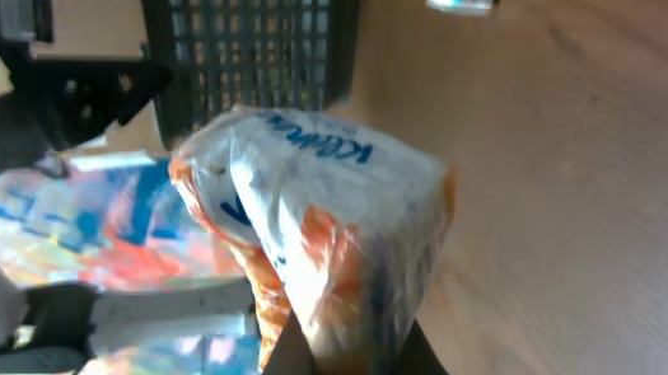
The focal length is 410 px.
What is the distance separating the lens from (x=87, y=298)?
51.5 centimetres

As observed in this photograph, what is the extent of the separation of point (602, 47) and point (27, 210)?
1232 mm

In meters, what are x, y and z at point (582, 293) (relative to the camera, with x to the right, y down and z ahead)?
(0.133, 0.057, 0.220)

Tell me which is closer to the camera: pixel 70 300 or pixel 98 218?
pixel 70 300

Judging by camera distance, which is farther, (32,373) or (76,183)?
(76,183)

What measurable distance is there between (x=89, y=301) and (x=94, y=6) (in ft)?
1.920

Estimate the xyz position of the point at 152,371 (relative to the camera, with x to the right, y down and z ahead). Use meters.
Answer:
(-0.641, 0.651, 1.474)

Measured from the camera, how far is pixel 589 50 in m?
0.201

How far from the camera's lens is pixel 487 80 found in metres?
0.286

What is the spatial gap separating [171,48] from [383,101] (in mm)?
267

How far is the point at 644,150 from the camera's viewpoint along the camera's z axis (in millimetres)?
178

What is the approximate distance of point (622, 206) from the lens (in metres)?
0.191

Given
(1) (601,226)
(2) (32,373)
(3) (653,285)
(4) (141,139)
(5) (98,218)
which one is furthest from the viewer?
(5) (98,218)

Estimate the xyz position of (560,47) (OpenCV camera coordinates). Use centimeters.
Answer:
(12.3, -7.6, 22.0)

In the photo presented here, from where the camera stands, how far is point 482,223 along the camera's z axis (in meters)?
0.309

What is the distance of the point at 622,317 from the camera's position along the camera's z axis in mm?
197

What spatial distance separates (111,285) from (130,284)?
5.1 cm

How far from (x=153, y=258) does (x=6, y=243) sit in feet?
1.158

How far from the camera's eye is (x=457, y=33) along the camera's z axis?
0.321 metres

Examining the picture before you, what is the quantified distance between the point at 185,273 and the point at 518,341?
1146 millimetres

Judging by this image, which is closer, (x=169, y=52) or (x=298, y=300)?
(x=298, y=300)

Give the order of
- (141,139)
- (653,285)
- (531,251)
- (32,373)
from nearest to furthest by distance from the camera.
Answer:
(653,285), (531,251), (32,373), (141,139)

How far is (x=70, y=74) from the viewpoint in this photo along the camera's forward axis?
0.987 ft
